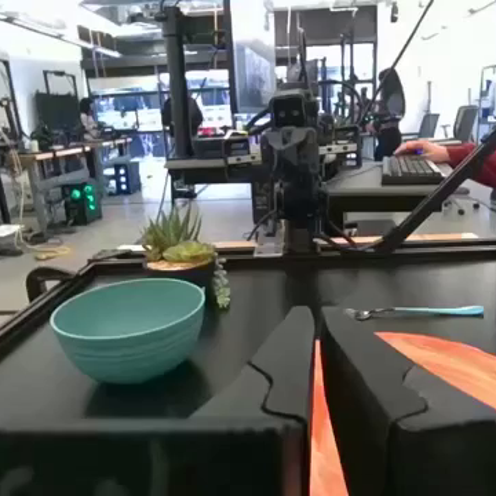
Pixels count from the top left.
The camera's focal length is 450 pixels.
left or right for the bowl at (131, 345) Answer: Left.
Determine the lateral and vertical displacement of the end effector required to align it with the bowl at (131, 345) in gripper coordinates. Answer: Left: 14.1 centimeters / down: 15.8 centimeters.
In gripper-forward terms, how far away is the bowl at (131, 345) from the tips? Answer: Around 24.7 centimeters.
